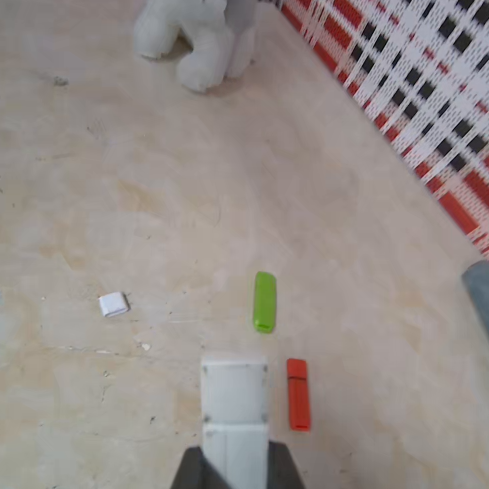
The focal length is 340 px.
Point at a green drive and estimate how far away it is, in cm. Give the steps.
Location: (265, 302)
Edges: (263, 333), (266, 272)
Size in the image = sqrt((266 - 263)^2 + (333 - 272)^2) = 61 px
Actual size ≈ 5.9 cm
Distance = focal length * actual size / size in the image = 340 * 5.9 / 61 = 32.9 cm
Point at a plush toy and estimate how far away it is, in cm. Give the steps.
Location: (197, 34)
Edges: (133, 40), (254, 40)
Size in the image = 254 - 133 = 121 px
Actual size ≈ 15.9 cm
Distance = focal length * actual size / size in the image = 340 * 15.9 / 121 = 44.7 cm
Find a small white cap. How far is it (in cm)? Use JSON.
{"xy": [112, 304], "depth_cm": 27.7}
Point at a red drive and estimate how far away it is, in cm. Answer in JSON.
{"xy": [297, 395], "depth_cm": 28.9}
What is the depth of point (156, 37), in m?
0.433
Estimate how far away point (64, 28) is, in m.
0.428
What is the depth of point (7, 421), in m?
0.226
